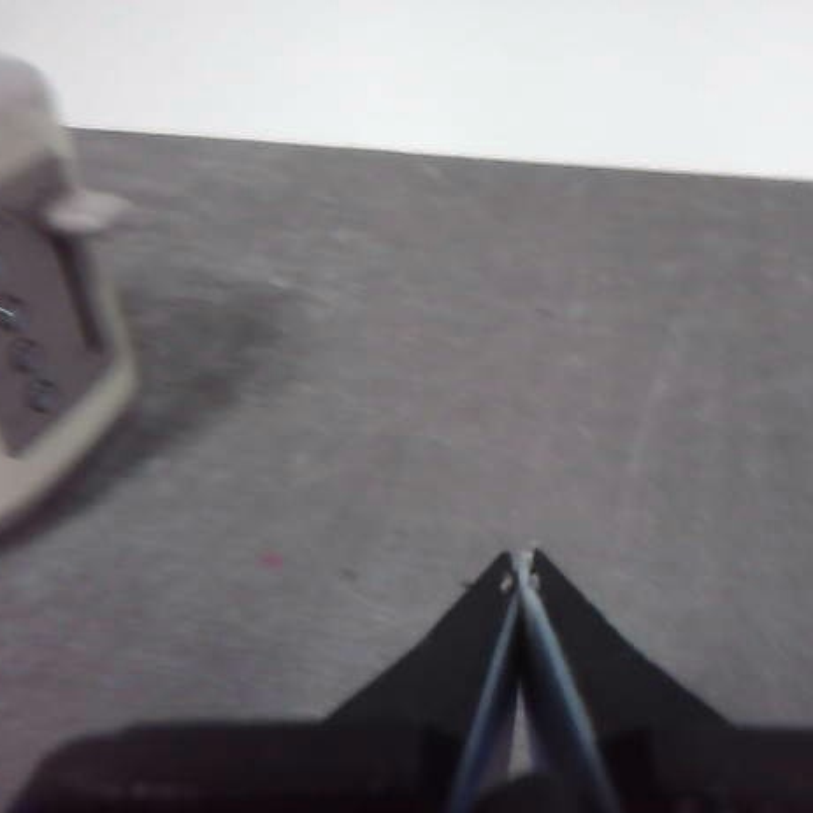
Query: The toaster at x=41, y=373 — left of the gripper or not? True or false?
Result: true
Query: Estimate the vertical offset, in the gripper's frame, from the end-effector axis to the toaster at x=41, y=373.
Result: down 3.2 centimeters
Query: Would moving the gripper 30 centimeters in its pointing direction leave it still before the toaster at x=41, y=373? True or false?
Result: false
